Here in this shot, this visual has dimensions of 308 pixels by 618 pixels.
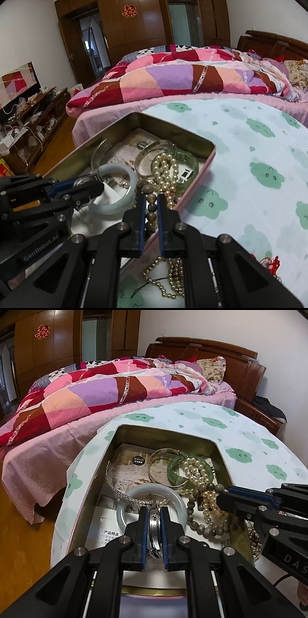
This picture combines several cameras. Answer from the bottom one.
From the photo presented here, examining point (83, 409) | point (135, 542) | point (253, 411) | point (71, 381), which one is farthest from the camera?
point (253, 411)

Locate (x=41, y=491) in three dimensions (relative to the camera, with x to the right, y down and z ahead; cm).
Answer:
(-57.1, 13.0, 56.4)

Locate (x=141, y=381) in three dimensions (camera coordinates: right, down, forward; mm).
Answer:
(-77, -500, 787)

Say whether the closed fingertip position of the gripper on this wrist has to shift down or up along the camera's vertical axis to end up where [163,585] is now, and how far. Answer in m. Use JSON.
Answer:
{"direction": "down", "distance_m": 0.064}

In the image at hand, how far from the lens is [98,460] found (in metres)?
0.206

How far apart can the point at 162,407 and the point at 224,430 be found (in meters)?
0.167

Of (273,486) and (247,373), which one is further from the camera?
(247,373)

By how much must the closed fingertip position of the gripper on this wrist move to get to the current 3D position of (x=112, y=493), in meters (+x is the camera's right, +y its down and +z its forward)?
(-0.047, -0.008, 0.037)

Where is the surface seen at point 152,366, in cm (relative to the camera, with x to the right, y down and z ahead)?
(-0.5, -91.3, 114.6)

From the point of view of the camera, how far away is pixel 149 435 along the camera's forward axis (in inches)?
8.44

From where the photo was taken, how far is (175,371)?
1126 millimetres

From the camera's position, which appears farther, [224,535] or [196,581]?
[224,535]

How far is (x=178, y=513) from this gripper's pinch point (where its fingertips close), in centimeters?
3.4

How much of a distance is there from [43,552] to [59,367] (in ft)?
9.719

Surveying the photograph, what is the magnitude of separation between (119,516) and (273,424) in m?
1.473

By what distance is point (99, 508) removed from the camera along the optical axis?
0.480 ft

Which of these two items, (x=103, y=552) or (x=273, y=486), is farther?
(x=273, y=486)

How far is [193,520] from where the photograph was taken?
6.10 inches

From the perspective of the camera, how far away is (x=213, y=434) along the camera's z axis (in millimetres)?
304

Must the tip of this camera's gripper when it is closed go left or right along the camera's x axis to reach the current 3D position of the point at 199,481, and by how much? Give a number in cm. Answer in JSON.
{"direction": "right", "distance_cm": 5.7}

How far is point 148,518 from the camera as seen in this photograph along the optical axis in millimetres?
102

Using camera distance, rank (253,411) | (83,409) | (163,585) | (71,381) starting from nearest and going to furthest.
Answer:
(163,585) < (83,409) < (71,381) < (253,411)

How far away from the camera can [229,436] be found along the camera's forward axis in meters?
0.309

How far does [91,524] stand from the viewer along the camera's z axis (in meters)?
0.131

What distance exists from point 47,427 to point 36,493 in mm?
331

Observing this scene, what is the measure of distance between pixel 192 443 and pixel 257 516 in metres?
0.150

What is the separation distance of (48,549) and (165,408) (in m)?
0.897
